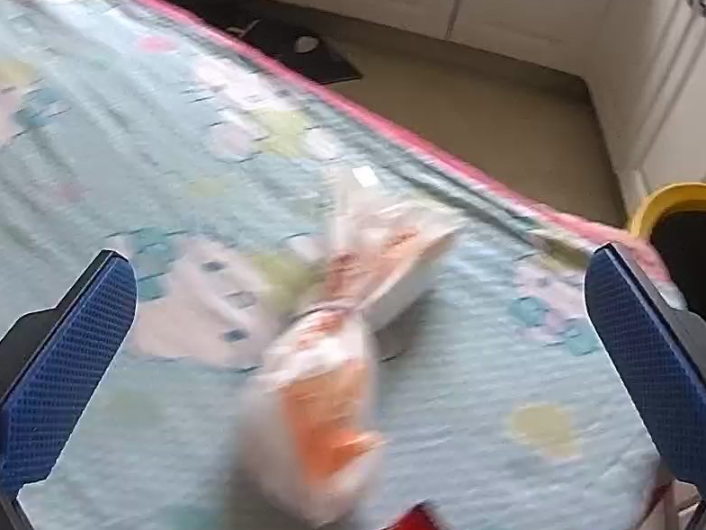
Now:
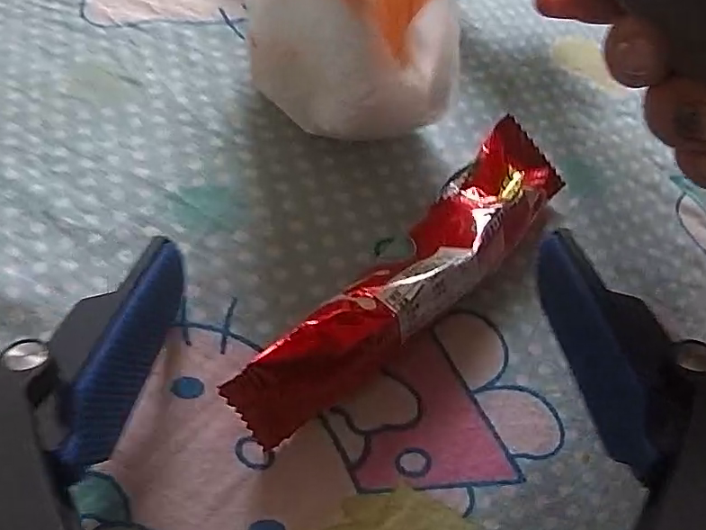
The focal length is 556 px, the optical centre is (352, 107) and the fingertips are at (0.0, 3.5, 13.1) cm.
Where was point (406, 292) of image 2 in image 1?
out of view
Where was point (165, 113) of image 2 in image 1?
[175, 444]
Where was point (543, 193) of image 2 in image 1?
out of view
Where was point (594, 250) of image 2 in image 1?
out of view
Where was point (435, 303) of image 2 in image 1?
out of view
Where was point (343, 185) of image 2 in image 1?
[287, 526]
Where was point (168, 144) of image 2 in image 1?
[172, 469]
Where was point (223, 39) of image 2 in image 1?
[232, 386]
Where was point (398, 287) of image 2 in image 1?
out of view
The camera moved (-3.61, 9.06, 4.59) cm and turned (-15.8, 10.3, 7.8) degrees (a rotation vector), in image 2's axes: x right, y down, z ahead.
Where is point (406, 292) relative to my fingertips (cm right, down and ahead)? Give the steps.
Same point in image 1: out of view, so can't triangulate
Estimated depth ~ 11.1 cm
Right of the camera ~ 1.1 cm
Down from the camera ~ 3.9 cm
From the fingertips = (right, down, depth) - fingertips = (1.1, 3.9, 11.1) - (0.0, 3.5, 13.1) = (1.1, 0.4, -2.0) cm
Between the fingers? yes
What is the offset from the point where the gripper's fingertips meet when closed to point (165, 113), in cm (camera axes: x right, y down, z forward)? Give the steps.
Same point in image 1: (175, 444)
Lens distortion: too large to triangulate
Estimated depth ~ 15.5 cm
Right of the camera ~ -5.4 cm
Down from the camera ~ 0.2 cm
From the fingertips = (right, down, depth) - fingertips = (-5.4, 0.2, 15.5) - (0.0, 3.5, 13.1) = (-5.4, -3.3, 2.4) cm
Between the fingers? no
